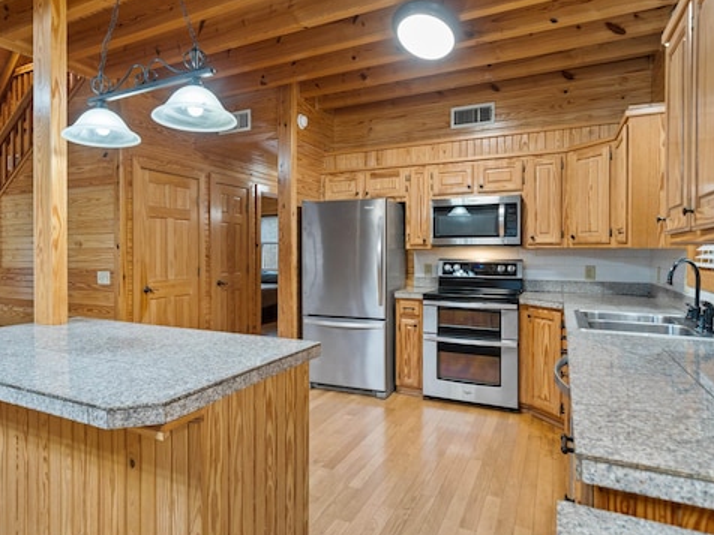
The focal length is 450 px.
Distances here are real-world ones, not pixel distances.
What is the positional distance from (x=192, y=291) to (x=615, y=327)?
3.74m

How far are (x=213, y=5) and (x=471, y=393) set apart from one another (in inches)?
134

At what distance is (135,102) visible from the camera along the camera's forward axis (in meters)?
3.88

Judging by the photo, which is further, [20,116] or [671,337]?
[20,116]

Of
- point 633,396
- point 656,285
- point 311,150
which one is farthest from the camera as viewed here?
point 311,150

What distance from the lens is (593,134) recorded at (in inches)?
154

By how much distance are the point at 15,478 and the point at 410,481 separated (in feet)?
6.24

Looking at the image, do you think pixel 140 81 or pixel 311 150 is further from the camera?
pixel 311 150

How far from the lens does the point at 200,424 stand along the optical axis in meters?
1.26

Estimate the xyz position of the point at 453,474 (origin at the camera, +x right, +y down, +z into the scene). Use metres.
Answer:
(0.55, 1.20, 2.70)

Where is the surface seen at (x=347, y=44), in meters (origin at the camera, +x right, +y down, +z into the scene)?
(-0.08, -1.64, 3.24)

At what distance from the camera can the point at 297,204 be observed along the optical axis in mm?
4150

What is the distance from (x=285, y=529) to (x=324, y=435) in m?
1.52

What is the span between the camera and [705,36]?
150 cm

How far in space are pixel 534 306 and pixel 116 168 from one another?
3.63 metres

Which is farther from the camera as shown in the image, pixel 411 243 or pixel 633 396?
pixel 411 243

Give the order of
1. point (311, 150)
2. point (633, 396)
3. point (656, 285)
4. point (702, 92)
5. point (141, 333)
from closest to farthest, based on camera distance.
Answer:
point (633, 396) → point (702, 92) → point (141, 333) → point (656, 285) → point (311, 150)

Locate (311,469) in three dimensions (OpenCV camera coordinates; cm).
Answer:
(-28, 121, 271)

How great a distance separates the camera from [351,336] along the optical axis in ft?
13.3

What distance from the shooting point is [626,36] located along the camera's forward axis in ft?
10.7

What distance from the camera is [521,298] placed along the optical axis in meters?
3.66

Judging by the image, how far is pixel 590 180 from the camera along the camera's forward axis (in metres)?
3.54

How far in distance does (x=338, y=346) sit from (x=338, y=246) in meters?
0.92
